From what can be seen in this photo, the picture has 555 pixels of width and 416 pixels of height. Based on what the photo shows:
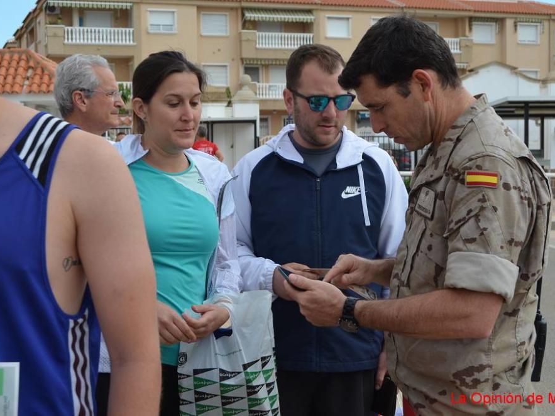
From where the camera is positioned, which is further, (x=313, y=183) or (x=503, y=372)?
(x=313, y=183)

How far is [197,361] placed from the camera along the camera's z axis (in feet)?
9.31

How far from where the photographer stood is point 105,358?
2.79 metres

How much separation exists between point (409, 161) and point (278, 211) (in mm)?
18805

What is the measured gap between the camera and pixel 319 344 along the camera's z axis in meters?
3.19

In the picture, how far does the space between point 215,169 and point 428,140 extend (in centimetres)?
119

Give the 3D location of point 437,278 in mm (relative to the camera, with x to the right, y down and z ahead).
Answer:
(511, 226, 2226)

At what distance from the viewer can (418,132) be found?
2.40 m

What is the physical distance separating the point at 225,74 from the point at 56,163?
45.2 metres

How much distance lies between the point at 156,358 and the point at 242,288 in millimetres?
1874

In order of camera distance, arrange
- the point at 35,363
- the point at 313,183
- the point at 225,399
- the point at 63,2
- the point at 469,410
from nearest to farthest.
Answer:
the point at 35,363 → the point at 469,410 → the point at 225,399 → the point at 313,183 → the point at 63,2

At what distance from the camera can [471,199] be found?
205cm

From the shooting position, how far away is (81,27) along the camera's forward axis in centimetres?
4290

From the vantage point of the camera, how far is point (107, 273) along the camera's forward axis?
1428 millimetres

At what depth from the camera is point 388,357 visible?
99.8 inches

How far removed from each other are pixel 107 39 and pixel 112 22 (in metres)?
2.77

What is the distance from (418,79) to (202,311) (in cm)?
126

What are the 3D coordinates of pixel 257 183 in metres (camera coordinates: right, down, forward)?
(-0.10, -0.12, 3.38)

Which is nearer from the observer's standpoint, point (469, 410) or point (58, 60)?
point (469, 410)

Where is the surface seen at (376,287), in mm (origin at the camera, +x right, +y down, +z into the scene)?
(478, 383, 3366)

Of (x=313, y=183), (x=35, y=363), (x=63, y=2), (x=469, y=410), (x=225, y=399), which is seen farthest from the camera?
(x=63, y=2)

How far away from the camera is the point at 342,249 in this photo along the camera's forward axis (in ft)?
10.7

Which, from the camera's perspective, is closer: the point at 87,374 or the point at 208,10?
the point at 87,374
